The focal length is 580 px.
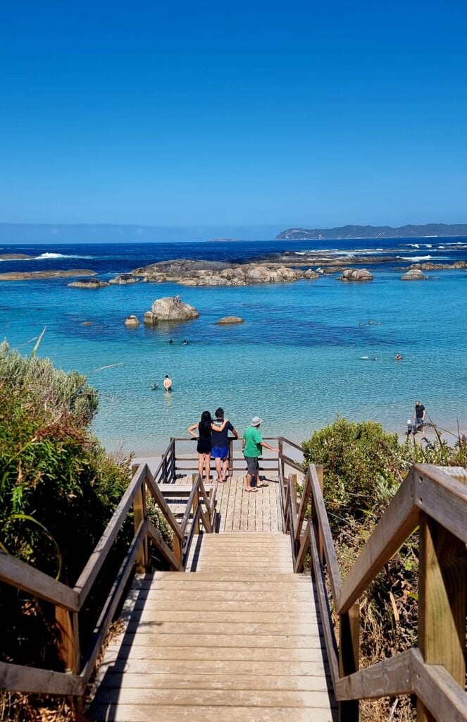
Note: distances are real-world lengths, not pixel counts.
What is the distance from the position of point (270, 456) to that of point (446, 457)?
1145cm

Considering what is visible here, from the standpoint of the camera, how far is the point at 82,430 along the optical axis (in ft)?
13.8

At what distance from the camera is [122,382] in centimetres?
2483

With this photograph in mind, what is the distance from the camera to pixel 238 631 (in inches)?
156

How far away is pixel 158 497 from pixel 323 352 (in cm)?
2609

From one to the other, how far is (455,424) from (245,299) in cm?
3855

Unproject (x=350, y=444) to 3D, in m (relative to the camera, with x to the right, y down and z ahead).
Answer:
(2.26, 1.61, 11.15)

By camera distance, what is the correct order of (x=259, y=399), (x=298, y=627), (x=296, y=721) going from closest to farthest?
(x=296, y=721), (x=298, y=627), (x=259, y=399)

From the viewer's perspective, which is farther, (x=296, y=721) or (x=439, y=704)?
(x=296, y=721)

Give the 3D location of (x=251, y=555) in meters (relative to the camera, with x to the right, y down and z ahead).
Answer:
(0.22, 2.34, 6.93)

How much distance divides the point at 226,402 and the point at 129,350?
505 inches

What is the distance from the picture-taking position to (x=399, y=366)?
2636 centimetres

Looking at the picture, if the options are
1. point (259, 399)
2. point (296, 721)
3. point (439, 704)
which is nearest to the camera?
point (439, 704)

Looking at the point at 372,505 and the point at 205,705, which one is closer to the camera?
the point at 205,705

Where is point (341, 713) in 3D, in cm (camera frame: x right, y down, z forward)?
(55, 179, 294)

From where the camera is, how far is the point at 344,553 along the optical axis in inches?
223

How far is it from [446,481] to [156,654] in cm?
285

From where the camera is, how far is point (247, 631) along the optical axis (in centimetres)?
396

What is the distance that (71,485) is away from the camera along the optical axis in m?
3.83

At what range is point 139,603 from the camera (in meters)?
4.26

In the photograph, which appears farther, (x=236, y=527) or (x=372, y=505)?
(x=236, y=527)

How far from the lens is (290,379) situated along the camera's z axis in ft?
80.4

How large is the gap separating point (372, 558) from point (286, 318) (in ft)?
134
